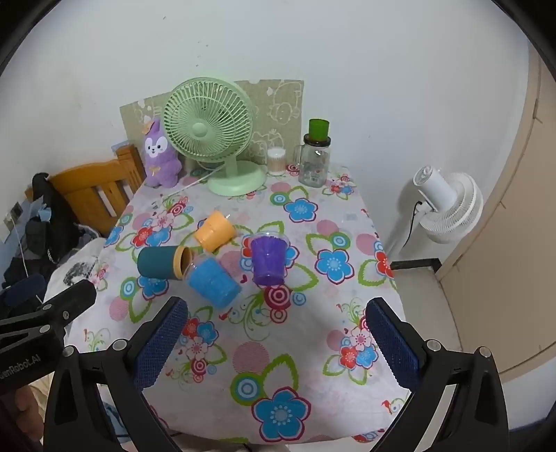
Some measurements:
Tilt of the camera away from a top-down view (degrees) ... 45
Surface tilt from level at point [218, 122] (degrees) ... 87
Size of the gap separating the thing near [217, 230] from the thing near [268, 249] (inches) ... 2.5
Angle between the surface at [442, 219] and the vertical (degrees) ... 29
